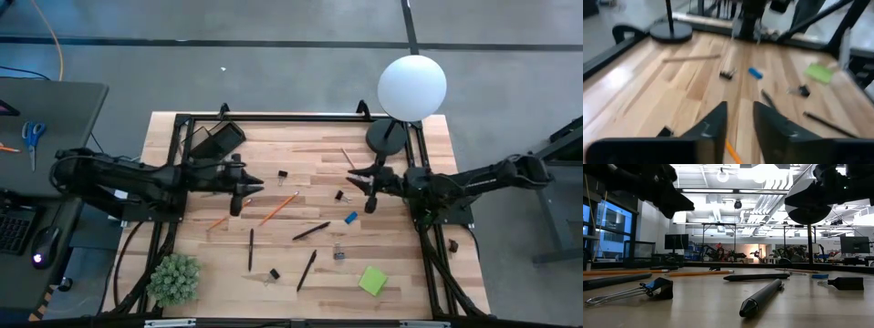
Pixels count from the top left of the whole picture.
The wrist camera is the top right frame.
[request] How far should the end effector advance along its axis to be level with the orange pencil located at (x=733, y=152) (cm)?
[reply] 10.5 cm
